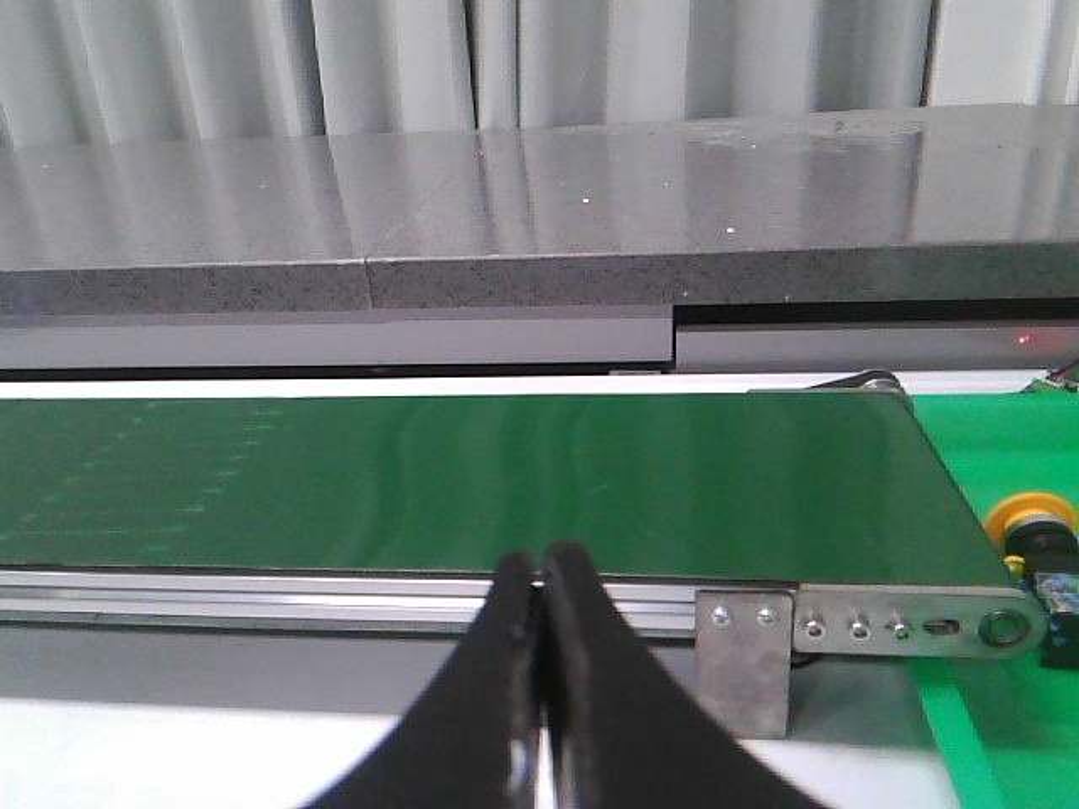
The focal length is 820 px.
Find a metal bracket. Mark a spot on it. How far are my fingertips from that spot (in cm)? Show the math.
Where the fingertips would meet: at (550, 611), depth ≈ 11.7 cm
Metal bracket: at (744, 624), depth ≈ 29.2 cm
Ahead = object depth - fingertip depth = 29.2 - 11.7 = 17.5 cm
Right of the fingertips ≈ 6.9 cm
Down from the fingertips ≈ 5.2 cm
Distance = √(ahead² + right² + down²) = √(17.5² + 6.9² + 5.2²) = 19.5 cm
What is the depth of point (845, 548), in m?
0.301
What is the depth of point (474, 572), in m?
0.308
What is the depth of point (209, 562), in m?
0.326
